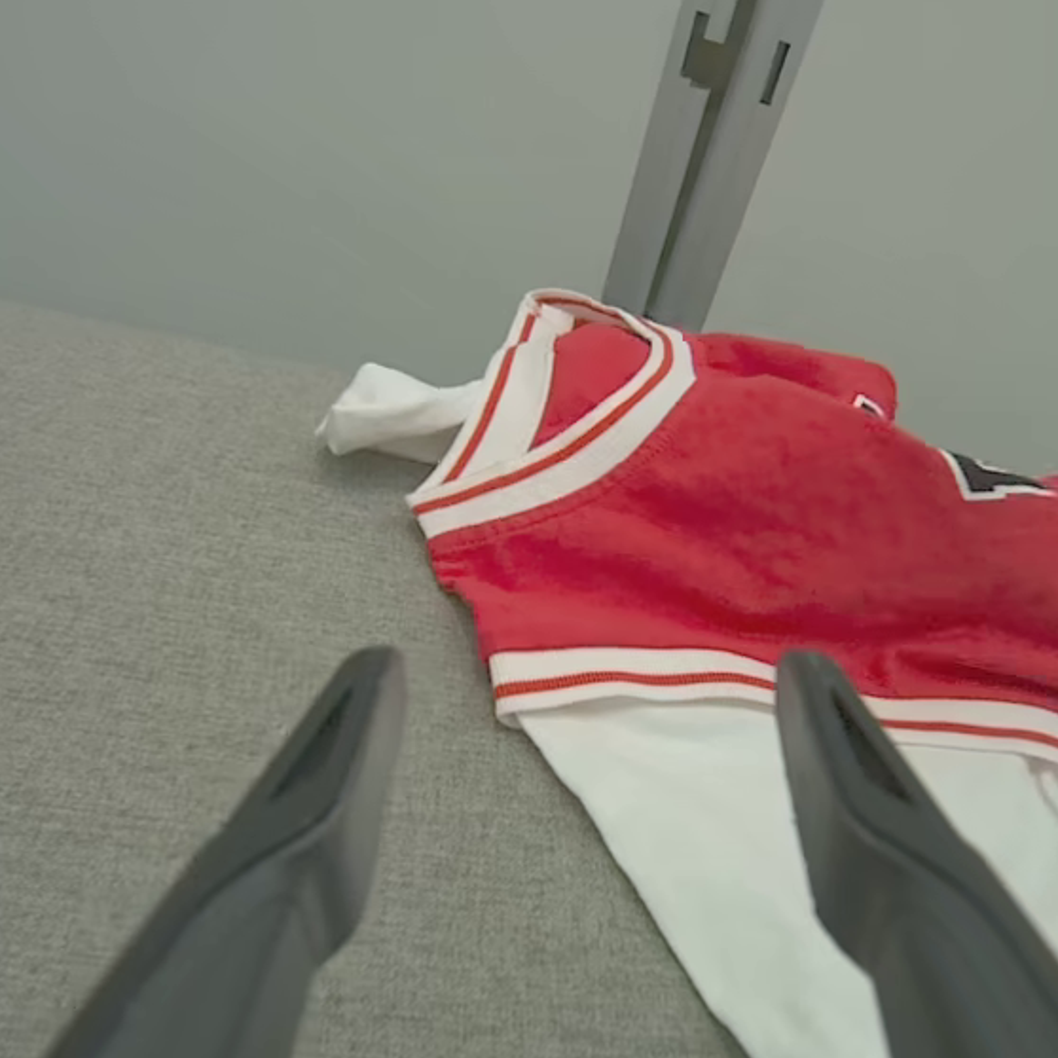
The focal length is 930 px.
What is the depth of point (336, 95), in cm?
54.8
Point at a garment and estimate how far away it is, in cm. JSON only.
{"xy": [865, 547], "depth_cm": 24.6}
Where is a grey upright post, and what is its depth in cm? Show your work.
Location: (704, 129)
Edge pixels: (649, 114), (767, 157)
Size in pixels = sqrt((767 - 649)^2 + (157 - 114)^2) = 126 px
Physical size: about 8.1 cm
Distance = focal length * physical size / size in pixels = 930 * 8.1 / 126 = 59.8 cm
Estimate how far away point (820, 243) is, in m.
0.630
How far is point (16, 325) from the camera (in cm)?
33.0
